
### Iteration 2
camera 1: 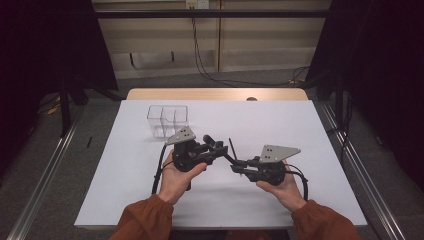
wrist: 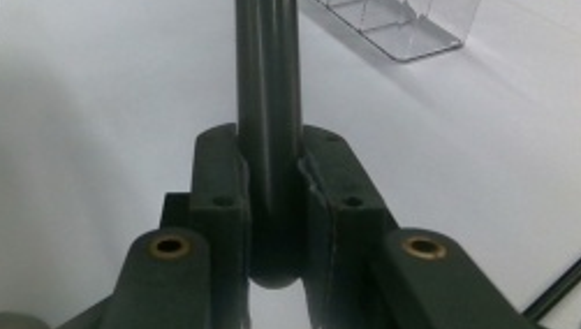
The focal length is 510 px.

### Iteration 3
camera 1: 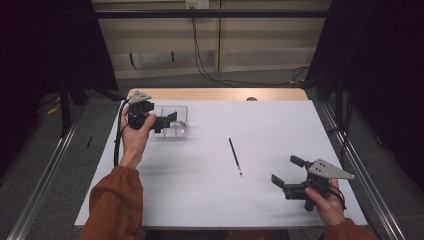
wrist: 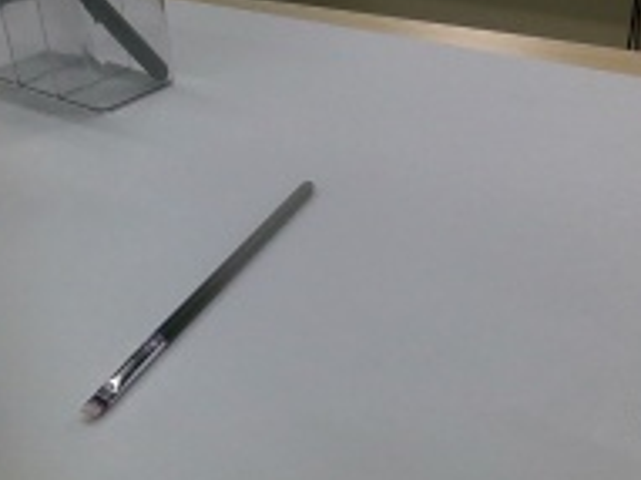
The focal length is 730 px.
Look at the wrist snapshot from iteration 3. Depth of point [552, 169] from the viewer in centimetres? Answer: 33.1
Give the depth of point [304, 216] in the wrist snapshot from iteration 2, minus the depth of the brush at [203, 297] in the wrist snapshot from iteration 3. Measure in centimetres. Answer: -16.4
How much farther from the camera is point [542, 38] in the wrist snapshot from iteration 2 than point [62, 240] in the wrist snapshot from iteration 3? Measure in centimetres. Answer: 7.2
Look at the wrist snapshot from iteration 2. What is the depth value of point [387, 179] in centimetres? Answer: 25.6
